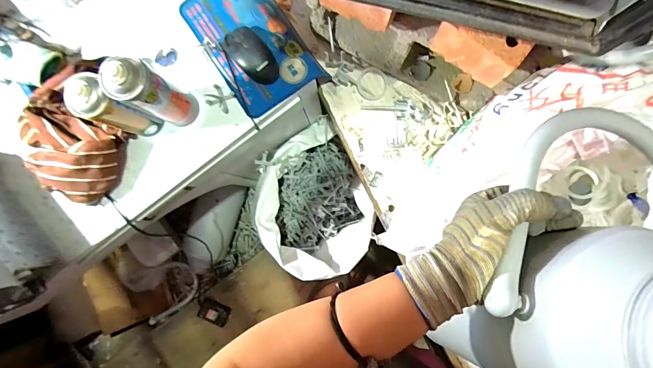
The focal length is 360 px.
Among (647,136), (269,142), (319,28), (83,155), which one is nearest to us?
(647,136)

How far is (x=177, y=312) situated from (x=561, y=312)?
1.523 m

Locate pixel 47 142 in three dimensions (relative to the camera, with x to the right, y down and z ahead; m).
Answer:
(-0.501, -0.074, 0.638)

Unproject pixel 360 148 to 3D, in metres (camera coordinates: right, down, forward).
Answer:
(0.069, -0.073, 0.724)

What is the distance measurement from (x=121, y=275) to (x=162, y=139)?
110.4 cm

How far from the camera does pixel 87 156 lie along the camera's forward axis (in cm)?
60.9

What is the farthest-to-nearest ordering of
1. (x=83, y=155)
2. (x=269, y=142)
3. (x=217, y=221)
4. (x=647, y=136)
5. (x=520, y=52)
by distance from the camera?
(x=217, y=221) > (x=269, y=142) > (x=83, y=155) > (x=520, y=52) > (x=647, y=136)

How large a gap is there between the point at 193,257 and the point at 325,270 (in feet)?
2.266

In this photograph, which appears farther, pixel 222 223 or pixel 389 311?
pixel 222 223

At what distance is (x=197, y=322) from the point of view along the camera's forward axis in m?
1.350

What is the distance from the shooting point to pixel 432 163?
0.666 meters

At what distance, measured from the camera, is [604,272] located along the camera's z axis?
0.251 meters

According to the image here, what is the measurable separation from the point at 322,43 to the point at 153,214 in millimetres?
491

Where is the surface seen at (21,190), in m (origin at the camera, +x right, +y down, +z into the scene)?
(-0.591, 0.013, 0.688)

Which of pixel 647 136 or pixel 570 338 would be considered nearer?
pixel 570 338

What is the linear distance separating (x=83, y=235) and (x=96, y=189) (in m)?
0.119

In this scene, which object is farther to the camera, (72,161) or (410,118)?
(410,118)

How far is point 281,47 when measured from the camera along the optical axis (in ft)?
2.173

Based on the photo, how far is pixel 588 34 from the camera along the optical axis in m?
0.420

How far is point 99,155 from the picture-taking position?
0.616m

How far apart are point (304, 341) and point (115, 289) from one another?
1.579m

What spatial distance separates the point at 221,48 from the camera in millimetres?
659

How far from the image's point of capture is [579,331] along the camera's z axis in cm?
24.5
